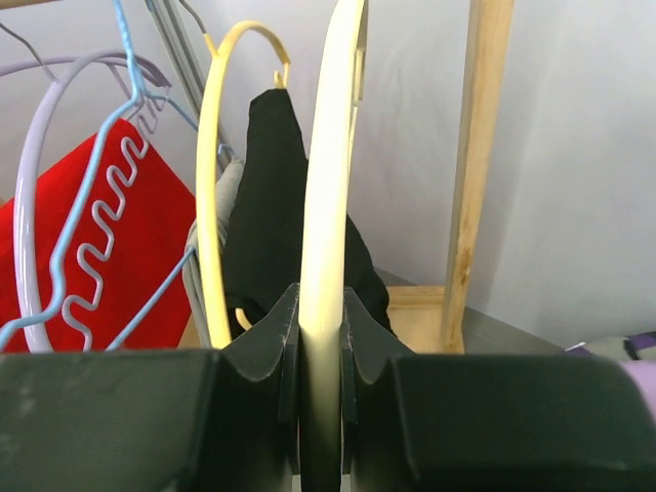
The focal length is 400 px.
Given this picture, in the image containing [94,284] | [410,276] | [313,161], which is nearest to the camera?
[313,161]

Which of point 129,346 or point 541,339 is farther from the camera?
point 541,339

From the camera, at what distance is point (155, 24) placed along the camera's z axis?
0.625 meters

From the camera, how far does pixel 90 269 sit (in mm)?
433

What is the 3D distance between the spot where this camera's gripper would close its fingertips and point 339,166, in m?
0.055

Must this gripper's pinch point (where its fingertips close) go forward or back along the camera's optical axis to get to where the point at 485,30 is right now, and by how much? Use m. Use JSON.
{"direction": "forward", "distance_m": 0.080}

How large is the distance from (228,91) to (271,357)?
2.268ft

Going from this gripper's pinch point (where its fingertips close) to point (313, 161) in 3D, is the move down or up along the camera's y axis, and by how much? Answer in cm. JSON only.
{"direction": "up", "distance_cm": 4.1}

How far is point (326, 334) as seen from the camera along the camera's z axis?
98 mm

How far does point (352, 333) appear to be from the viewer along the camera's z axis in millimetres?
95

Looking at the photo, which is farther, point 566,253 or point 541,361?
point 566,253

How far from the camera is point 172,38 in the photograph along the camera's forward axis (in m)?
0.633

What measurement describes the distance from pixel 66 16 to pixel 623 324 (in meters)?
0.840

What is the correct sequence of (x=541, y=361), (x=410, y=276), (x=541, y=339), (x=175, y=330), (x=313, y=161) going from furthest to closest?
(x=410, y=276)
(x=541, y=339)
(x=175, y=330)
(x=313, y=161)
(x=541, y=361)

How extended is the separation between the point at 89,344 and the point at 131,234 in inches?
5.24

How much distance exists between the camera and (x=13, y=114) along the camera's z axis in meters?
0.502

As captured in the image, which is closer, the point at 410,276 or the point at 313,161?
the point at 313,161

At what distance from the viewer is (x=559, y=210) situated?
46.4 cm

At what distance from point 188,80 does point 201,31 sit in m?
0.096

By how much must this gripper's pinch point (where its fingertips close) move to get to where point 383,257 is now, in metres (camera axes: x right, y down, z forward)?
(0.105, 0.005, 0.611)

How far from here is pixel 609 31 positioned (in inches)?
12.72

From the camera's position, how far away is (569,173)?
426mm

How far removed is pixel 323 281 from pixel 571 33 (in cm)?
36.8

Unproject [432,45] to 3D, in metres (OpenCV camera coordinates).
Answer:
(0.110, -0.214, 0.427)

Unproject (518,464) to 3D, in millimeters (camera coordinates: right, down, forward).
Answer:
(14, 16, 29)

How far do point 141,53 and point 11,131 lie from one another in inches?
8.92

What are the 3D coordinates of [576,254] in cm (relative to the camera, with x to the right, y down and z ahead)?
(30.5, 1.1, 49.1)
